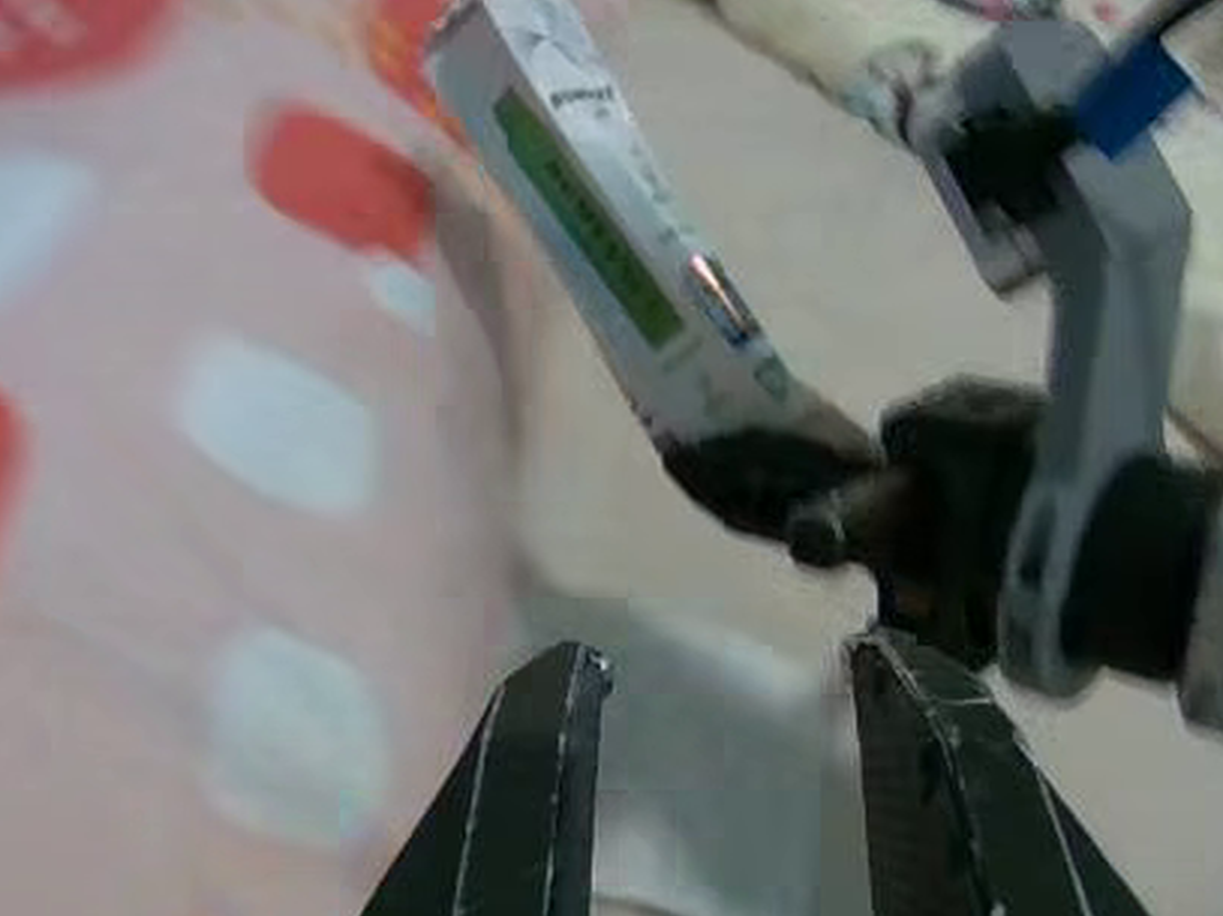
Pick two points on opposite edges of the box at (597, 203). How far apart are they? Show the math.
Real size ≈ 13.2 cm
Opposite edges: (459, 2), (757, 435)
Apparent size = √((757 - 459)² + (435 - 2)²) = 526 px
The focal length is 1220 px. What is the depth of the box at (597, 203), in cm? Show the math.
Distance = focal length × real size / apparent size = 1220 × 13.2 / 526 = 30.6 cm
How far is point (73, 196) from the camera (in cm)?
26.9
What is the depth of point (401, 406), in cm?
27.5
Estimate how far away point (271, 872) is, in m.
0.198
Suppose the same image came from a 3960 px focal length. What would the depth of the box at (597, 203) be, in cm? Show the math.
Distance = focal length × real size / apparent size = 3960 × 13.2 / 526 = 99.4 cm
